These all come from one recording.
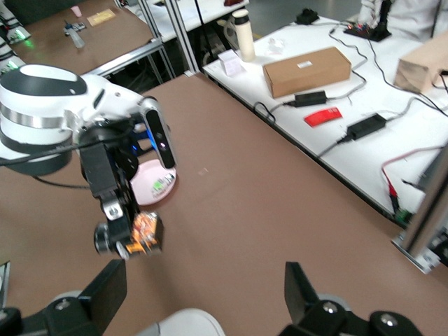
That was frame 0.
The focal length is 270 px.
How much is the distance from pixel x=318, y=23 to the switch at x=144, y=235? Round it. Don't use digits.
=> one hundred forty-five centimetres
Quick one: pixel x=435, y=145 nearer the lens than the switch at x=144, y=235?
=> no
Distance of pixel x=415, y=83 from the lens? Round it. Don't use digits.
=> eighty-seven centimetres
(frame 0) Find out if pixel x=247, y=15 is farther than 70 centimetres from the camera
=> yes
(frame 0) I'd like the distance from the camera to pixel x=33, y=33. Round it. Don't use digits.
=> two hundred seventy-nine centimetres
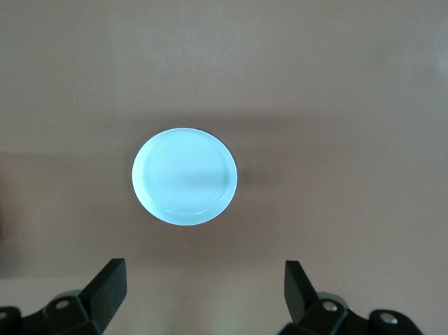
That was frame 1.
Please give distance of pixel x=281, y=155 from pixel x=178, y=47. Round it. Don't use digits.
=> twenty-six centimetres
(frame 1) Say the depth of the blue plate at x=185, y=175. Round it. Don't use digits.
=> forty-nine centimetres
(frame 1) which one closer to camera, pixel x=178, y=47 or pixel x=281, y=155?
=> pixel x=178, y=47
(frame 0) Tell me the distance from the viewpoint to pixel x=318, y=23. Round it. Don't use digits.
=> one hundred thirty-nine centimetres
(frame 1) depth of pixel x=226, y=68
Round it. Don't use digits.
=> forty-five centimetres
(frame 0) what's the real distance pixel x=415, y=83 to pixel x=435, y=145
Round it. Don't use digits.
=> twenty-six centimetres
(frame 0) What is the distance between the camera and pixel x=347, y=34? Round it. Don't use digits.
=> one hundred twenty-four centimetres
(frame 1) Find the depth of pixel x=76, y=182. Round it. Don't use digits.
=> forty-nine centimetres
